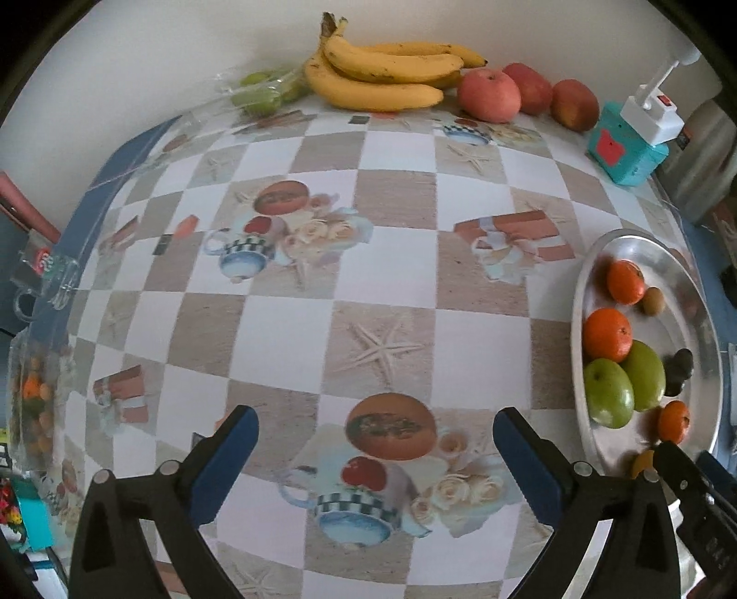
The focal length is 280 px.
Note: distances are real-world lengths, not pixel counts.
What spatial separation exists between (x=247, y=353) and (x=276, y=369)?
2.5 centimetres

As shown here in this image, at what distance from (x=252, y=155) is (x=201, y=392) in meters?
0.235

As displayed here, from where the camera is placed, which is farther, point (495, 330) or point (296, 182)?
point (296, 182)

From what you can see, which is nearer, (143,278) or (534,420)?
(534,420)

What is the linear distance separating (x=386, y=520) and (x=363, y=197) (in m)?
0.224

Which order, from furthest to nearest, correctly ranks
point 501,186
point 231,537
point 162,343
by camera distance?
point 501,186 > point 162,343 > point 231,537

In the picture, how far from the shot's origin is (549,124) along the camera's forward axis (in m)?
0.243

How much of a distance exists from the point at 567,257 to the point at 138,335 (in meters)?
0.364

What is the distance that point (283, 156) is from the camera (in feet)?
0.760

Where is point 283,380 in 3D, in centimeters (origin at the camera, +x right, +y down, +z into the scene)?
(-5.6, 3.5, 16.7)

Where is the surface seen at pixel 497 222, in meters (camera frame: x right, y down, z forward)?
(0.095, -0.078, 0.191)

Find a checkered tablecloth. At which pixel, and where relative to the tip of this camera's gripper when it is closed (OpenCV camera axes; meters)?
(294, 318), offset (-0.051, -0.039, 0.049)

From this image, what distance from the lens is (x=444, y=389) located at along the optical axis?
0.159 metres

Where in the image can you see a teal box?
(623, 155)

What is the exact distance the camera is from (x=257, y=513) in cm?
14.0

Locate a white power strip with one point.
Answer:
[652,114]

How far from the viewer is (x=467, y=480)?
140mm

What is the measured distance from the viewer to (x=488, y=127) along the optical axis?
0.762ft

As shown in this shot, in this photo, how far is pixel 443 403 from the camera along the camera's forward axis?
15.7cm

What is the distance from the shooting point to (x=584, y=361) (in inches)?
5.84
